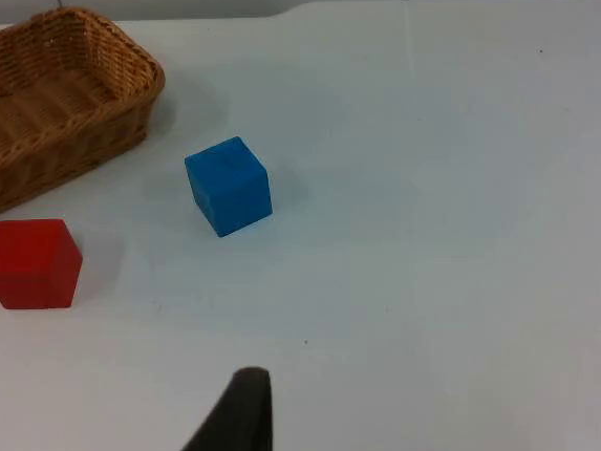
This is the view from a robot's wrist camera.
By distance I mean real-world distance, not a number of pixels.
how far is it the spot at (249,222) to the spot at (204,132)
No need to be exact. 5 in.
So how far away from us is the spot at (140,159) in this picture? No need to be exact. 23 in.
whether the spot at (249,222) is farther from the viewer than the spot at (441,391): Yes.
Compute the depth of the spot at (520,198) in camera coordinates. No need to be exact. 21 in.
